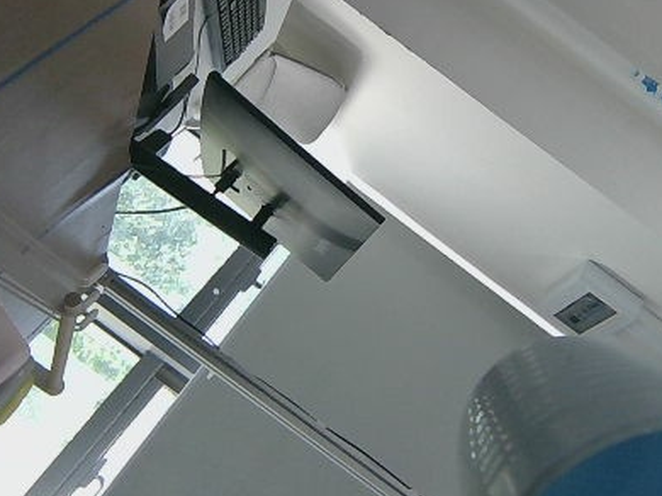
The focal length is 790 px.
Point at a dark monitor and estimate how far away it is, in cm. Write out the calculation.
Pixel: (252, 160)
Opposite edges: (200, 117), (354, 250)
Span in pixels = sqrt((354 - 200)^2 + (250 - 117)^2) = 203 px
Actual span: about 31.1 cm
Distance from the camera = focal length * actual span / span in pixels = 790 * 31.1 / 203 = 121.0 cm
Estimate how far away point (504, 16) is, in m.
2.605
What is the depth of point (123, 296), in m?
1.391
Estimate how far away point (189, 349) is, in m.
1.376
